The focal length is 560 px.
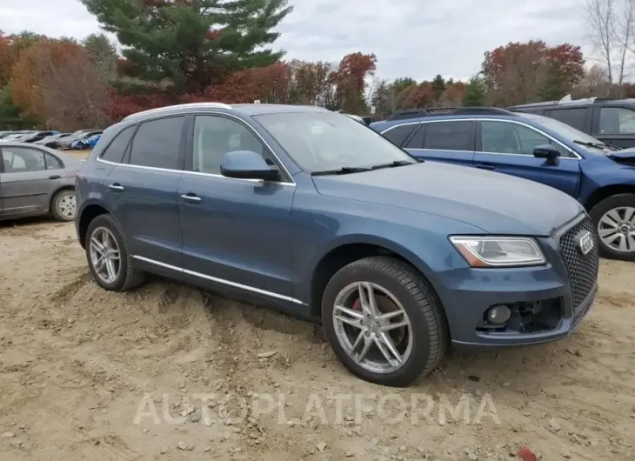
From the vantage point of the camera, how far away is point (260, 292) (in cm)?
384

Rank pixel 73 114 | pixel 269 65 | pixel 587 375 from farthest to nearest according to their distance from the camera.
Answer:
pixel 73 114 > pixel 269 65 > pixel 587 375

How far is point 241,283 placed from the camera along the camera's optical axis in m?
3.95

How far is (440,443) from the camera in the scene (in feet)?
9.27

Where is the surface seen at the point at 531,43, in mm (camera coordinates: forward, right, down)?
(52062, 19892, -17461)

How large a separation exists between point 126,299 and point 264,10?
89.8 feet

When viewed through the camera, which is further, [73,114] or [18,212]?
[73,114]

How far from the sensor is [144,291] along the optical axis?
5195 millimetres

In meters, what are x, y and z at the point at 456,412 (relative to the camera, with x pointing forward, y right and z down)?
(3.08, 0.77, 1.00)

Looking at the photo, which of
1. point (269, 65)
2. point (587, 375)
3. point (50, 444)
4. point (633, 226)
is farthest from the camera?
point (269, 65)

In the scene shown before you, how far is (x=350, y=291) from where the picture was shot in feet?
11.0

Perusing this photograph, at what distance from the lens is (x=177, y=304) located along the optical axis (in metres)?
4.86

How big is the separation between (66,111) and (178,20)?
1141 inches

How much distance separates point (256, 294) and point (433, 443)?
5.22 feet

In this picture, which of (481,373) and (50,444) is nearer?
(50,444)

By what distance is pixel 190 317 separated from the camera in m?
4.57

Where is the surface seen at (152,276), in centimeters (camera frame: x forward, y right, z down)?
(542, -160, 44)

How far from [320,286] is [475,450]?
135 centimetres

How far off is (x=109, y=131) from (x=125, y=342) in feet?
7.33

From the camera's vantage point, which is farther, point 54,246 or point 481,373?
point 54,246

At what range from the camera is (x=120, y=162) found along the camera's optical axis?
16.7ft

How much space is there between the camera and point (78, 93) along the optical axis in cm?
5025

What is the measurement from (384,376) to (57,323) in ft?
9.28
